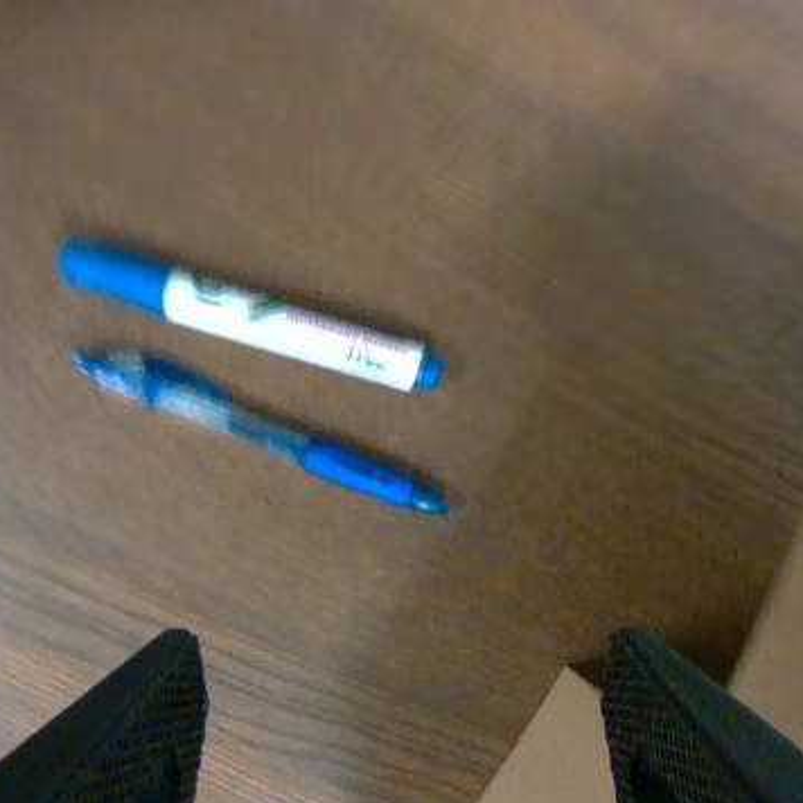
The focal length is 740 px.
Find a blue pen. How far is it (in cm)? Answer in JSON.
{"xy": [138, 375], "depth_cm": 26.6}
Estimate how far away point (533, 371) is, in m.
0.285
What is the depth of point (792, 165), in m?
0.300
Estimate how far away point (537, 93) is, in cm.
28.9
